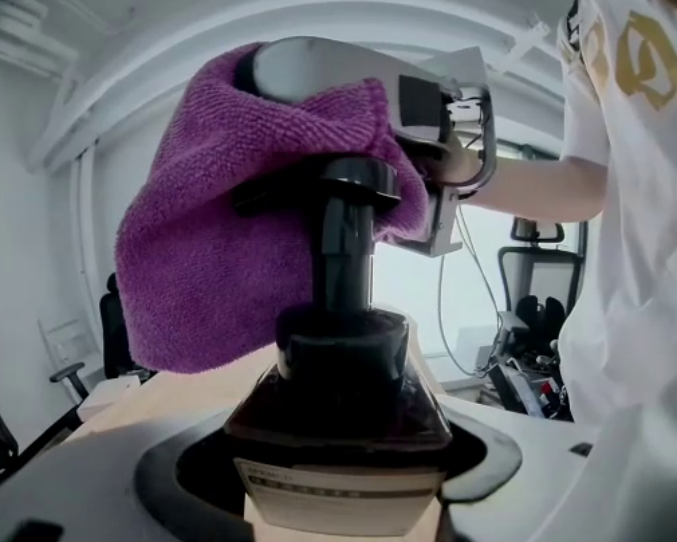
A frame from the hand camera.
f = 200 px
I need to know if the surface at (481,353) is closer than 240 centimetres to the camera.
yes
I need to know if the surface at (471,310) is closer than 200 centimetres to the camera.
yes
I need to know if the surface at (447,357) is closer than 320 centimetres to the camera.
yes
